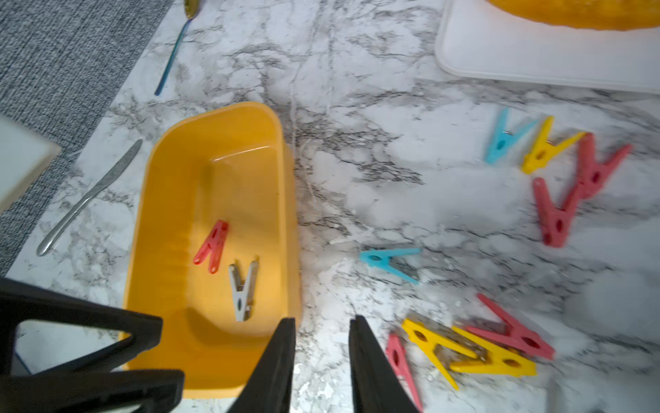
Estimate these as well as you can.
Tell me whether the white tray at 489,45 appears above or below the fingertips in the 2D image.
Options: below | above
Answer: above
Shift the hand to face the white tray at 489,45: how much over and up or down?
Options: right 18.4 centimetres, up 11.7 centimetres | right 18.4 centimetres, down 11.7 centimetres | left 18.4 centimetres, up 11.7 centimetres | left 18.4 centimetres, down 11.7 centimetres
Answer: right 18.4 centimetres, up 11.7 centimetres
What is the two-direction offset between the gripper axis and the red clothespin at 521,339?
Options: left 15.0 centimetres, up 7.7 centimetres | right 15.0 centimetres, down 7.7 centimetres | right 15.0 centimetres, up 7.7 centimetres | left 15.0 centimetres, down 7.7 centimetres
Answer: right 15.0 centimetres, down 7.7 centimetres
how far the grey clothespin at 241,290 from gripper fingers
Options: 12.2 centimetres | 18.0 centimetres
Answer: 18.0 centimetres
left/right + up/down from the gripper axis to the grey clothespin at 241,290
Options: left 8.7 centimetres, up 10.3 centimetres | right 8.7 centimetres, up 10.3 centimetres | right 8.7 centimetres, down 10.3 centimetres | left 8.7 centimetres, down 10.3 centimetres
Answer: left 8.7 centimetres, down 10.3 centimetres
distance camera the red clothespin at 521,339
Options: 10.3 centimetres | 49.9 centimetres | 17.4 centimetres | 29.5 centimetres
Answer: 17.4 centimetres
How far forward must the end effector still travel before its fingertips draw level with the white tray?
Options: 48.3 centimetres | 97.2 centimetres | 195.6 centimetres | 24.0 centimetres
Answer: 24.0 centimetres
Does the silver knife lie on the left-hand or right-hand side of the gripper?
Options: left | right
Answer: left
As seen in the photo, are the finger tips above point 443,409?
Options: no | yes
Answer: yes
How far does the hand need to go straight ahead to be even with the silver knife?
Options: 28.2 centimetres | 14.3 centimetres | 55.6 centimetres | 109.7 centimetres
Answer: 28.2 centimetres
